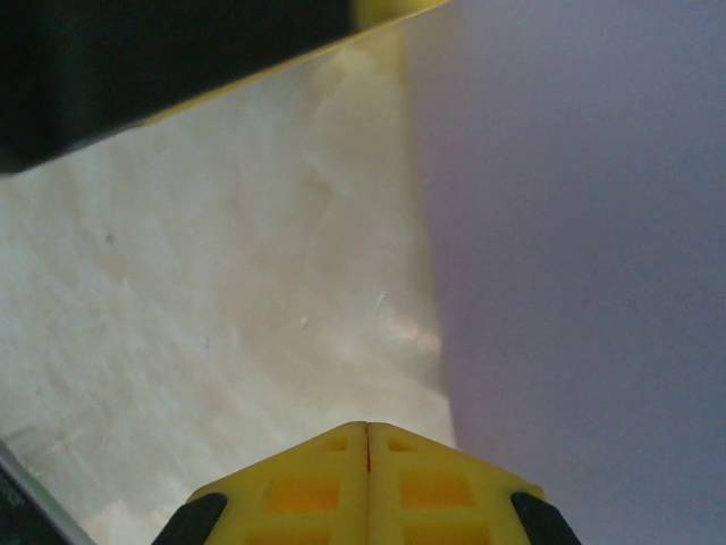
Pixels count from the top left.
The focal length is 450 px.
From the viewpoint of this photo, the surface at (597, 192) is 3.1 inches away.
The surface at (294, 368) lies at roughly 5.2 inches from the camera.
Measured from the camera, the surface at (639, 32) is 2.8 inches away.
